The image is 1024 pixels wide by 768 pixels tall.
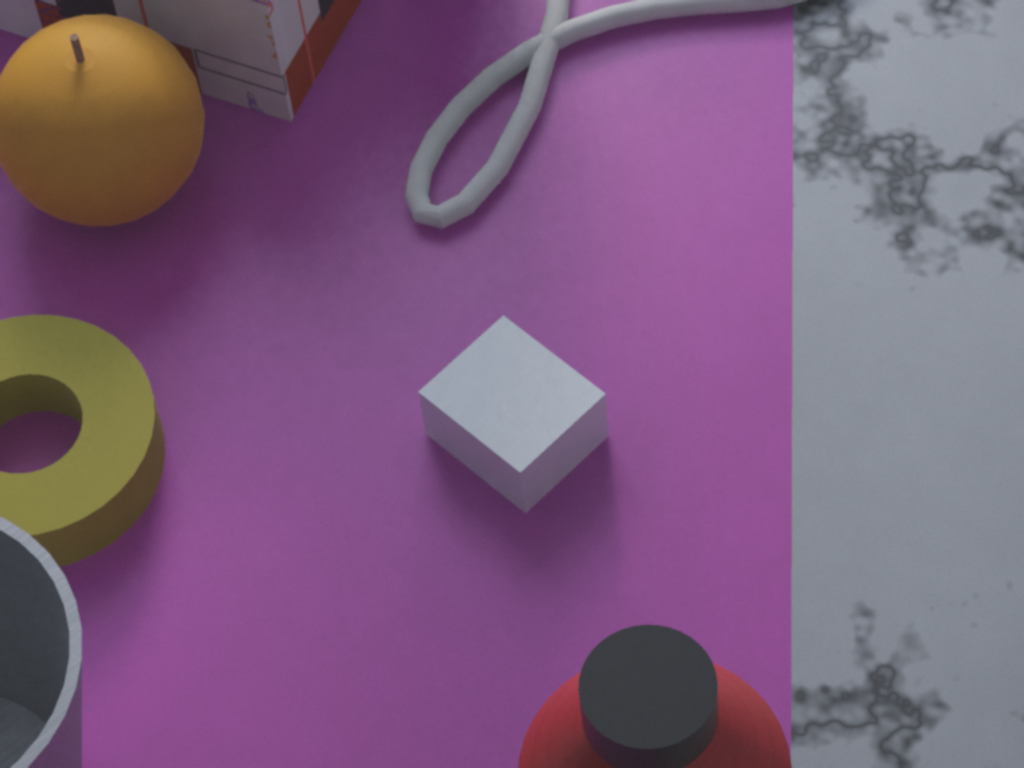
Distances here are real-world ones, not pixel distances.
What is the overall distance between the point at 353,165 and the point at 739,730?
0.950 ft

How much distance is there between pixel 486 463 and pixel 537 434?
0.059 feet

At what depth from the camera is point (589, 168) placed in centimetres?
95.8

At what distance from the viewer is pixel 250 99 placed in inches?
38.32

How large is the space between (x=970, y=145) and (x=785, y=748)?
0.266 meters

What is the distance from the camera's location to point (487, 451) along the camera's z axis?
88.7cm

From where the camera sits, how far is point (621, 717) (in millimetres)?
707

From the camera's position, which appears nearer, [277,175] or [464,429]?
[464,429]

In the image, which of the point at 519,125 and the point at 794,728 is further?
the point at 519,125

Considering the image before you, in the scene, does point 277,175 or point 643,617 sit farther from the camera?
point 277,175

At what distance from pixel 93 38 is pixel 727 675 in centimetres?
29.1

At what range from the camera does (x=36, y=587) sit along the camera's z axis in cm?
82.1

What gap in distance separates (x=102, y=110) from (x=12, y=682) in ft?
0.534

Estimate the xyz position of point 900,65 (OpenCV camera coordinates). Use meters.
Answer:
(0.114, -0.093, 0.970)

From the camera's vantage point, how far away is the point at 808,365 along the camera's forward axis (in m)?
0.916

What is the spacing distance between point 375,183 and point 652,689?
288mm

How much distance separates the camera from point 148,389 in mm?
904

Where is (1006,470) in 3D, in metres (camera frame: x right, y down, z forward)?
(0.134, 0.023, 0.893)

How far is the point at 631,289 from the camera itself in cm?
93.4

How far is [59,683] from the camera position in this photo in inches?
33.03

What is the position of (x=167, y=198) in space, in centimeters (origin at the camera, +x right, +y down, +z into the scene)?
(-9.8, -5.3, 94.2)
